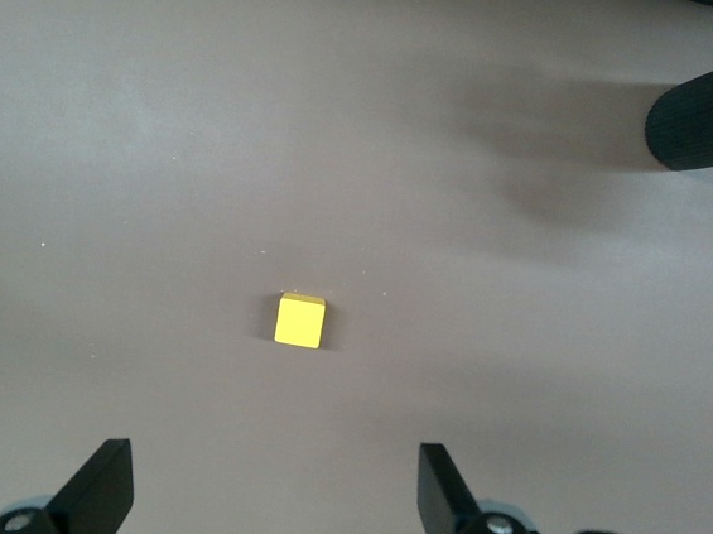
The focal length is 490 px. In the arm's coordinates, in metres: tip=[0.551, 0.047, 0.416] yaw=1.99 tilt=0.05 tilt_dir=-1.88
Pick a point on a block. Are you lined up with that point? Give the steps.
Block: pixel (299, 325)
Where the gripper would land: (311, 303)
Gap right in the image ≈ -0.014 m
Gap up in the image ≈ -0.023 m
Image right, in the arm's axes = (cos(yaw), sin(yaw)) = (cos(1.99), sin(1.99)) = (-0.407, 0.913)
Image up, in the arm's axes = (-sin(yaw), cos(yaw)) = (-0.913, -0.407)
Move = gap right * image right + gap up * image up = -0.014 * (-0.407, 0.913) + (-0.023) * (-0.913, -0.407) = (0.027, -0.003) m
New position = tip + move = (0.551, 0.047) + (0.027, -0.003) = (0.578, 0.044) m
Distance to move = sqrt(0.027^2 + (-0.003)^2) = 0.027 m
Lined up (within 0.02 m)? 0.027 >= 0.02, so no
